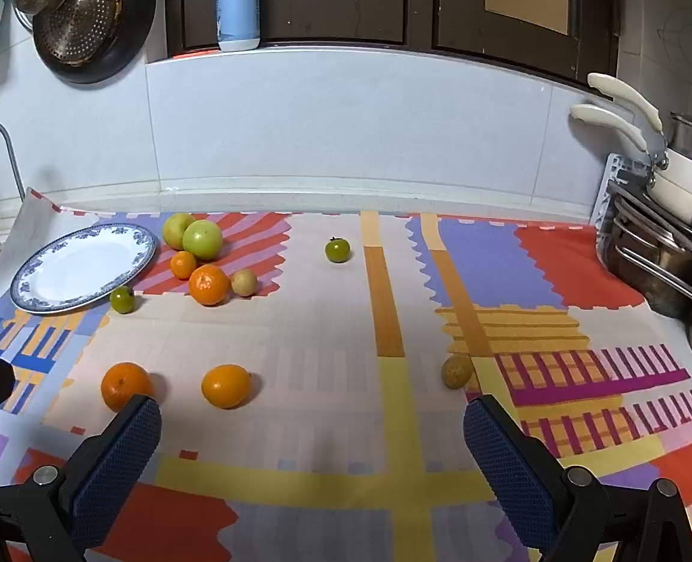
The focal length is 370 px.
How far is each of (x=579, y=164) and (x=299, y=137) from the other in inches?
17.63

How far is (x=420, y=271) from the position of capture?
435 millimetres

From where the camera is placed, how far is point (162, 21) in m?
0.404

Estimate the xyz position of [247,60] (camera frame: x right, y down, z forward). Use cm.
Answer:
(-12.5, -29.5, 41.4)

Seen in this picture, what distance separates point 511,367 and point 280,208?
376 mm

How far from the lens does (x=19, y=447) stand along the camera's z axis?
18.5 cm

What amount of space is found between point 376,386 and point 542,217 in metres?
0.427

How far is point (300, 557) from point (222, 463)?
0.086m

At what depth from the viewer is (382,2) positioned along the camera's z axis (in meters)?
0.423

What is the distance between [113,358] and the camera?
286 mm

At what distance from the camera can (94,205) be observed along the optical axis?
1.655ft

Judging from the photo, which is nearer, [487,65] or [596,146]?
[487,65]

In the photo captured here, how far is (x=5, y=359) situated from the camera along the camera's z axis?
0.837 ft

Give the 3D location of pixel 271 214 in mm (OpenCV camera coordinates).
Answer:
(-106, -96, 518)

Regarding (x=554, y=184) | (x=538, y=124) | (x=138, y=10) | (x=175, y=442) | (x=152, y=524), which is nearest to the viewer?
(x=152, y=524)

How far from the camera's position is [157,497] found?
0.616 feet

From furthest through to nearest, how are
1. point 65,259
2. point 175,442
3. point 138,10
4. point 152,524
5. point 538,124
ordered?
point 538,124 → point 65,259 → point 138,10 → point 175,442 → point 152,524

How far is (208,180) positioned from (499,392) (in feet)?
1.558

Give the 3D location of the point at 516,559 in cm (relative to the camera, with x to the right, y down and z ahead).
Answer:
(11.3, 17.4, 16.4)

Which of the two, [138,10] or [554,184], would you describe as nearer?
[138,10]

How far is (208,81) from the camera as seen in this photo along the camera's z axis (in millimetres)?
426

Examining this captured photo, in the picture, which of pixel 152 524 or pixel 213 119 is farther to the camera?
pixel 213 119
